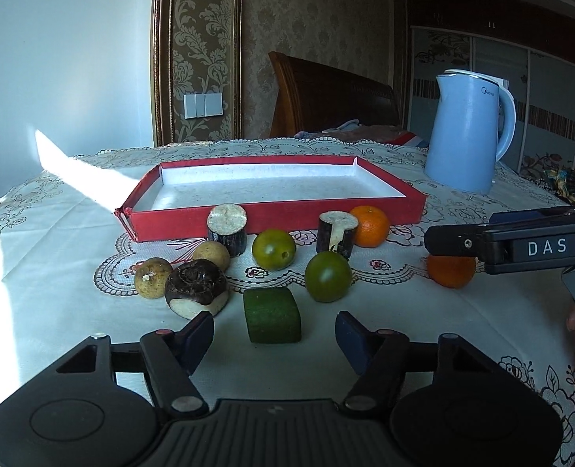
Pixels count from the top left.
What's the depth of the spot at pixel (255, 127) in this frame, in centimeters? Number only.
129.6

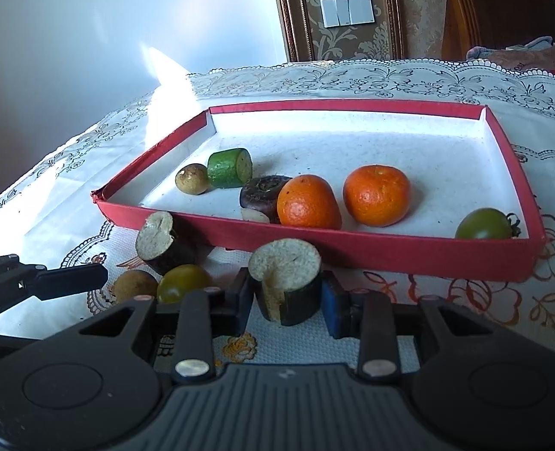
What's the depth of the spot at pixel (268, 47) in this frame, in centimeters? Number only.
83.6

